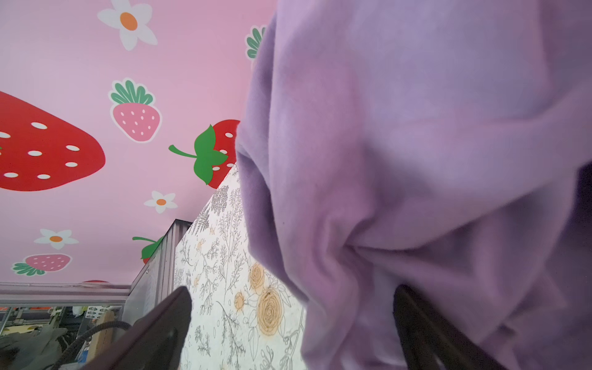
the spot at [63, 268] depth estimate - 48.7 cm.
the spot at [72, 79] depth estimate - 29.3 cm.
the spot at [193, 346] depth (from camera) - 28.7 cm.
which farther the spot at [104, 22] or the spot at [75, 209] - The spot at [75, 209].
the spot at [199, 33]-to-spot at [93, 314] depth gap - 27.9 cm.
